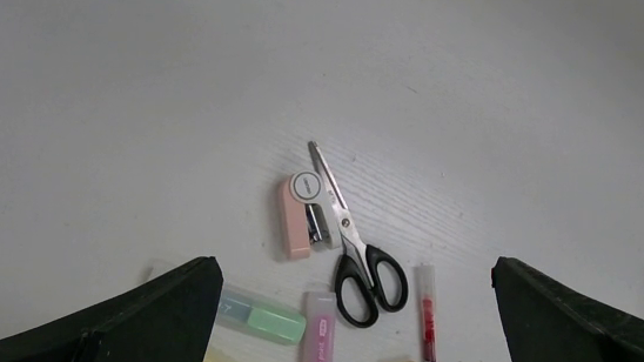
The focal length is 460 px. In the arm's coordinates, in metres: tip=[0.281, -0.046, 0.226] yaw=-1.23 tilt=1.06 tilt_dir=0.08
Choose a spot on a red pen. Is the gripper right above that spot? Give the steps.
Red pen: at (424, 272)
Going straight down, the gripper lands at: (250, 268)
Gap right in the picture ≈ 0.151 m
Gap up in the picture ≈ -0.005 m
Picture right, in the arm's axes = (cos(yaw), sin(yaw)) = (cos(-1.23), sin(-1.23)) = (0.334, -0.942)
Picture up, in the arm's axes = (-sin(yaw), cos(yaw)) = (0.942, 0.334)
Move = gap right · picture right + gap up · picture up = 0.151 · (0.334, -0.942) + (-0.005) · (0.942, 0.334) = (0.046, -0.144) m
Goal = tip + move = (0.281, -0.046) + (0.046, -0.144) = (0.327, -0.190) m
Length of the move = √(0.046² + (-0.144)²) = 0.151 m
Lined up (within 0.02 m)? 0.151 ≥ 0.02, so no
